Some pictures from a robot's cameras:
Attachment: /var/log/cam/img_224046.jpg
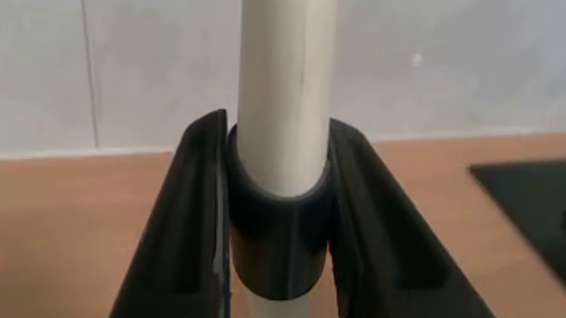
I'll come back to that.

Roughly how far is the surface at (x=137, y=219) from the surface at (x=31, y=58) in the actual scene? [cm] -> roughly 22.0 centimetres
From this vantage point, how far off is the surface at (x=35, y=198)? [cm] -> roughly 56.0 centimetres
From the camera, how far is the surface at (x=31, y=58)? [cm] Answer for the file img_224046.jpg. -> roughly 56.4 centimetres
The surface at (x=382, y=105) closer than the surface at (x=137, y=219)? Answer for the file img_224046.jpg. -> no
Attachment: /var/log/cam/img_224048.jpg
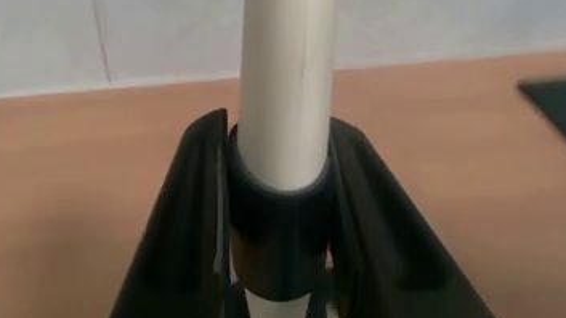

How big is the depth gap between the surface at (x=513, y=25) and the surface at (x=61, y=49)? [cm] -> roughly 16.8 centimetres
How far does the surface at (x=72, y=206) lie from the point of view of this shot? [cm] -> roughly 46.7 centimetres
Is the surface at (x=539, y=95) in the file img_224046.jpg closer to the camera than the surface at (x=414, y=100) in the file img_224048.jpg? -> no
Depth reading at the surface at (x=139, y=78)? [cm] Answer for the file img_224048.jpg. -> roughly 63.2 centimetres
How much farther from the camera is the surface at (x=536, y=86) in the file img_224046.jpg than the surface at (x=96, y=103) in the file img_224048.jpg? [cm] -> 19.7 centimetres
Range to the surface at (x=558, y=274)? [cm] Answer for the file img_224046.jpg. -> roughly 54.1 centimetres
